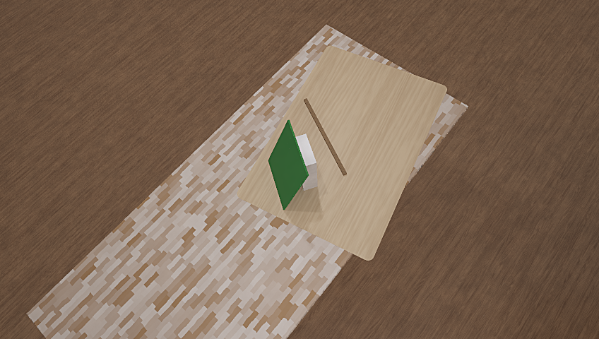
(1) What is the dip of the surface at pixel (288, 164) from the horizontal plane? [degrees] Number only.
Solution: 67
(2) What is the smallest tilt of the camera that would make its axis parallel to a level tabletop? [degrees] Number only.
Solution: 65
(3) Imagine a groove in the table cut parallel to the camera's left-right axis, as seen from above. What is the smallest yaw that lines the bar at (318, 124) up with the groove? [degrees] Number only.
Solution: 67
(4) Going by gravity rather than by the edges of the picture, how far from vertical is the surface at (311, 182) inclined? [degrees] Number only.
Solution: 0
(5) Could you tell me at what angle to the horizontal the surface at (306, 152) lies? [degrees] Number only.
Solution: 0
